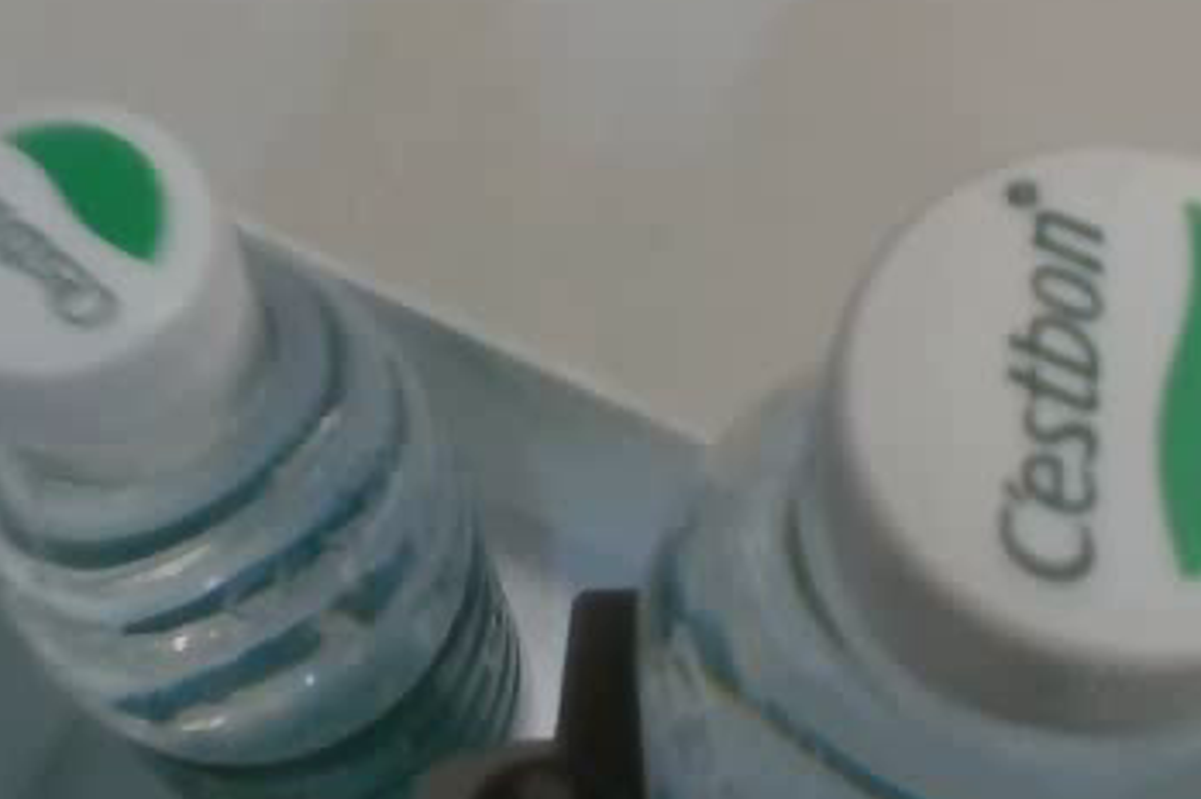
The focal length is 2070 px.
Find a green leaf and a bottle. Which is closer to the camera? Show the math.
Green leaf: at (108, 180), depth ≈ 21.1 cm
Bottle: at (221, 514), depth ≈ 23.3 cm
Depths: 21.1 < 23.3
Closer: green leaf
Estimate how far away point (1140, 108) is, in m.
0.429
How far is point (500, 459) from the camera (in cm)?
37.1
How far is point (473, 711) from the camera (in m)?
0.312
